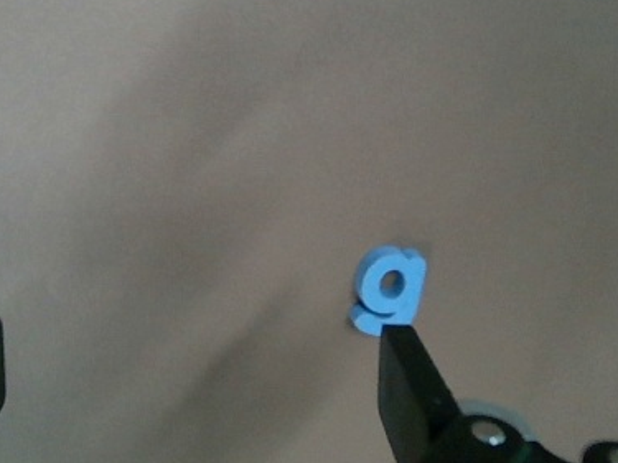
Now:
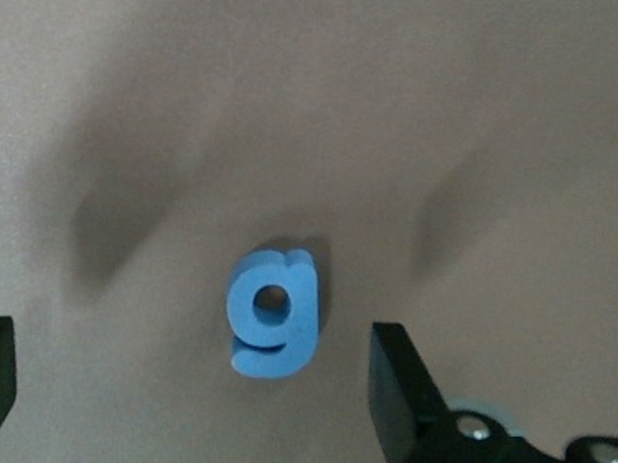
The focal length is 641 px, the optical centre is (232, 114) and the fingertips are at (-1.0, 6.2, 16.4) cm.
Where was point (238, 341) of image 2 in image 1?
[363, 308]
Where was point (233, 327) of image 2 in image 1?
[363, 297]
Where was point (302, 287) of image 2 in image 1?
[415, 275]
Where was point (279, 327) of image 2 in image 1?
[394, 300]
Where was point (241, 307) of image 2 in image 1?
[373, 283]
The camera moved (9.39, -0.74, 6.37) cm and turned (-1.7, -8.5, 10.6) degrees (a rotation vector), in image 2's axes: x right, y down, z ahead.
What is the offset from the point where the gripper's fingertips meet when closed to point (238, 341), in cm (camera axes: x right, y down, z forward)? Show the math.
Match in image 1: (363, 308)
Lens distortion: small
Corrected for the turn = (363, 308) rotated by (1.7, 8.5, -10.6) degrees = (498, 259)
Parallax in x = 498 - 238 = 260 px
Pixels from centre = 498 - 232 = 266 px
Depth = (focal length · move right - pixels from centre · move ahead) / parallax = (641 · 9.39 - 266 · 6.37) / 260 = (6018.99 - 1694.42) / 260 = 4324.57 / 260 = 16.6 cm
Right of the camera = (x - centre x) · depth / focal length = (238 - 232) · 16.6 / 641 = 0.2 cm
Down from the camera = (y - centre y) · depth / focal length = (341 - 114) · 16.6 / 641 = 5.9 cm
From the fingertips = (right, down, depth) - fingertips = (0.2, 5.9, 16.6) - (-1.0, 6.2, 16.4) = (1.2, -0.3, 0.2) cm
If I closed now, would that point be between the fingertips? yes
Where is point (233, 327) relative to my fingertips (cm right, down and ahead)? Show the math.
Match in image 1: (363, 297)
Lens distortion: small
Corrected for the turn = (363, 297) rotated by (1.7, 8.5, -10.6) degrees = (496, 247)
Parallax in x = 496 - 233 = 263 px
Pixels from centre = 496 - 232 = 264 px
Depth = (focal length · move right - pixels from centre · move ahead) / parallax = (641 · 9.39 - 264 · 6.37) / 263 = (6018.99 - 1681.68) / 263 = 4337.31 / 263 = 16.5 cm
Right of the camera = (x - centre x) · depth / focal length = (233 - 232) · 16.5 / 641 = 0.0 cm
Down from the camera = (y - centre y) · depth / focal length = (327 - 114) · 16.5 / 641 = 5.5 cm
From the fingertips = (right, down, depth) - fingertips = (0.0, 5.5, 16.5) - (-1.0, 6.2, 16.4) = (1.0, -0.7, 0.1) cm
If I closed now, would that point be between the fingertips? yes
